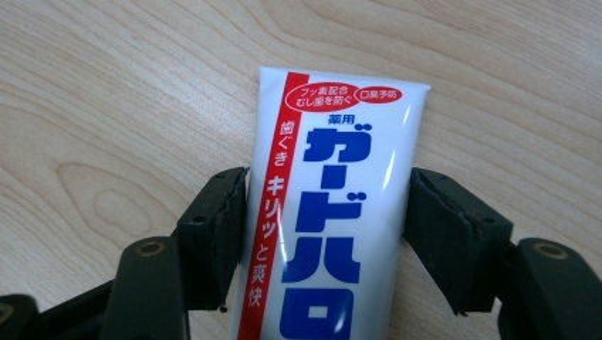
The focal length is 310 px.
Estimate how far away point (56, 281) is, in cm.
10.9
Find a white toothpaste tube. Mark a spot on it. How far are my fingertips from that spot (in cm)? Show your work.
Where the fingertips would meet: at (324, 193), depth ~ 11.2 cm
White toothpaste tube: at (334, 213), depth ~ 7.7 cm
Ahead = object depth - fingertip depth = 7.7 - 11.2 = -3.5 cm
Right of the fingertips ~ 0.0 cm
Down from the fingertips ~ 0.2 cm
Total distance = sqrt(ahead**2 + right**2 + down**2) = sqrt((-3.5)**2 + 0.0**2 + 0.2**2) = 3.5 cm
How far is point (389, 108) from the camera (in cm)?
9.3
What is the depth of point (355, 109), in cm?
9.9
